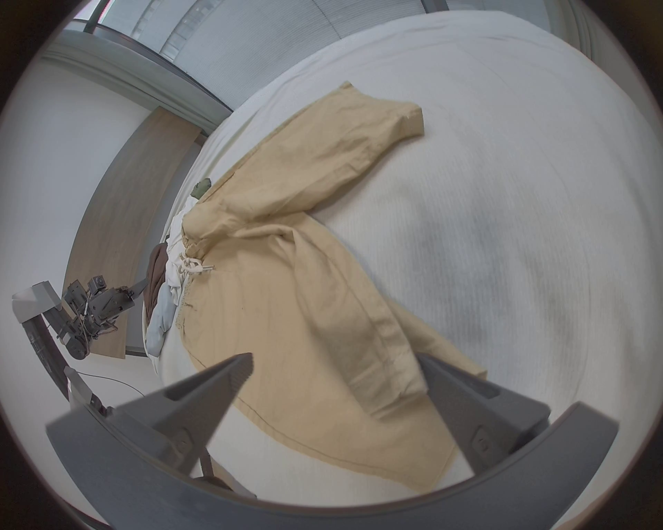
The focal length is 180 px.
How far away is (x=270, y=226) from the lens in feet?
0.571

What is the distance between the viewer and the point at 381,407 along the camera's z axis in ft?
0.269

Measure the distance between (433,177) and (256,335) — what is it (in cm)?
22.0

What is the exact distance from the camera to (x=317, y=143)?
0.633 feet

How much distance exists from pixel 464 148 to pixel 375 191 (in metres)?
0.084

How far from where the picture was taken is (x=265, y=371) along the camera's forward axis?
0.508 ft

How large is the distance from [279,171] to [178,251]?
13.95 inches

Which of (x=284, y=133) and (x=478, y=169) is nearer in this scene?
(x=478, y=169)

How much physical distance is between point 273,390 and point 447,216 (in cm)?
20.2

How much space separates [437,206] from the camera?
10.8 cm

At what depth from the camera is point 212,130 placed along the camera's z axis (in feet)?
3.052

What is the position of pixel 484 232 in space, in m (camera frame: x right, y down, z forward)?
(0.095, -0.021, 0.088)

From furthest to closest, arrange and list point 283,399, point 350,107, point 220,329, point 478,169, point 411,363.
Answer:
point 220,329, point 350,107, point 283,399, point 478,169, point 411,363

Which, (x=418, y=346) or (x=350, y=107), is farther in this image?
(x=350, y=107)

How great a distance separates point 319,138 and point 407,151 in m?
0.118

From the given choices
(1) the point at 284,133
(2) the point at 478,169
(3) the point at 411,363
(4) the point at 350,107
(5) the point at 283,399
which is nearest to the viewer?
(3) the point at 411,363

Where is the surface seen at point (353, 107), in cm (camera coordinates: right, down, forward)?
(2.8, -19.8, 17.7)

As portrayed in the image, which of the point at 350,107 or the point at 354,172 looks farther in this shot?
the point at 350,107

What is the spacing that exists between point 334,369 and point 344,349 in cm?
3.3

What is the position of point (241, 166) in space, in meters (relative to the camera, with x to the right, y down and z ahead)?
(-0.193, -0.215, 0.333)

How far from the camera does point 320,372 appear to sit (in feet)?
0.410

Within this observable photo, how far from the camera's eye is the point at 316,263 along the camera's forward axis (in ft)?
0.414

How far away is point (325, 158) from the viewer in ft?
0.524
